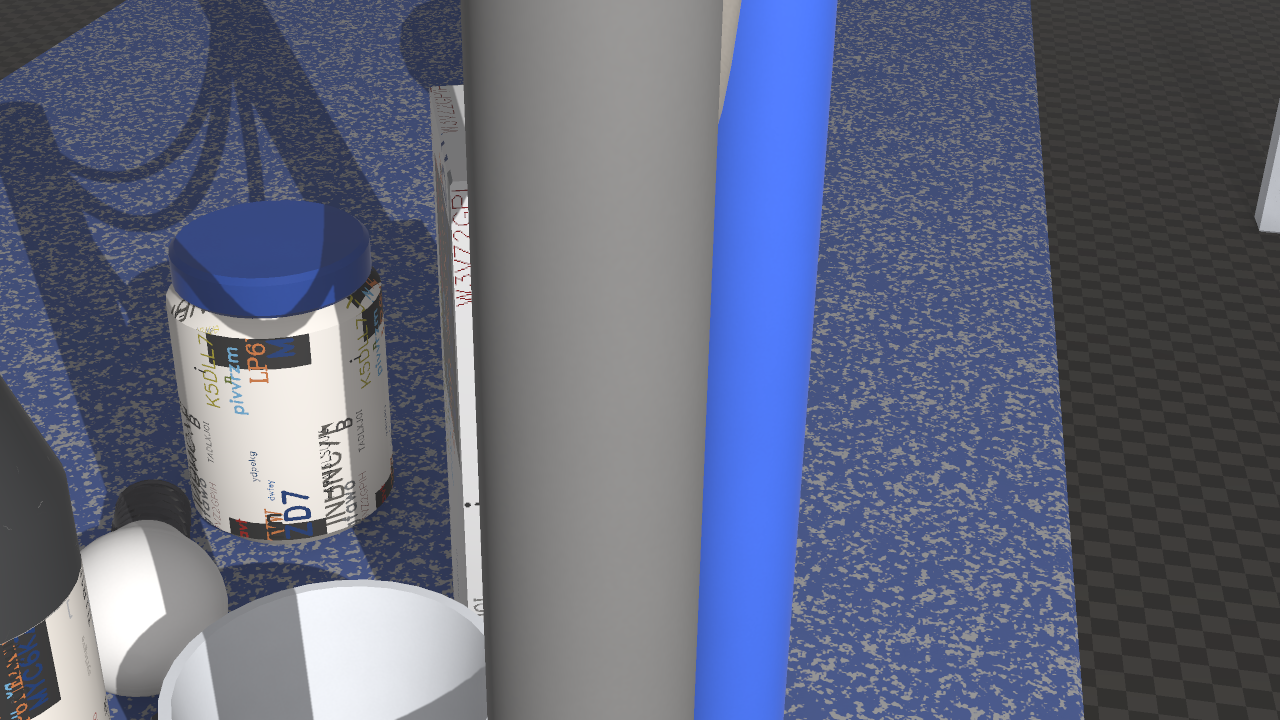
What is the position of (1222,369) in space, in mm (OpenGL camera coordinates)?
(786, -13, -2230)

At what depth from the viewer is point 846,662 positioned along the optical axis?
1.785ft

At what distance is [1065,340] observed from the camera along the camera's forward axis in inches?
90.37

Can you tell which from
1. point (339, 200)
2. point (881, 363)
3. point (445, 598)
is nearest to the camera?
point (445, 598)

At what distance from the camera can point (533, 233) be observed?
0.461 ft

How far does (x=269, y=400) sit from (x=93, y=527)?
0.098 metres

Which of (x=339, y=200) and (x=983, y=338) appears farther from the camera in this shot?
(x=339, y=200)

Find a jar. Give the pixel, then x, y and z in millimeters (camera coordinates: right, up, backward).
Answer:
[281,369], at (-121, -3, -556)

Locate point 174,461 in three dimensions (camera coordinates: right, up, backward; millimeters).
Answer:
(-181, -40, -645)

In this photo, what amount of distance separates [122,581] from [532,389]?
0.383 meters

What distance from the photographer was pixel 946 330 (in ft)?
2.463

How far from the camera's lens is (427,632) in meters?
0.433

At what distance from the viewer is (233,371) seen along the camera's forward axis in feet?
1.826

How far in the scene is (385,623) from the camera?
436 millimetres

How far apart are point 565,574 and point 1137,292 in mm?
2394

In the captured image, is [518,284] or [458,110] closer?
[518,284]

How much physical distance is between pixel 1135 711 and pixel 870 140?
0.888 m

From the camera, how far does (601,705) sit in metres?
0.164
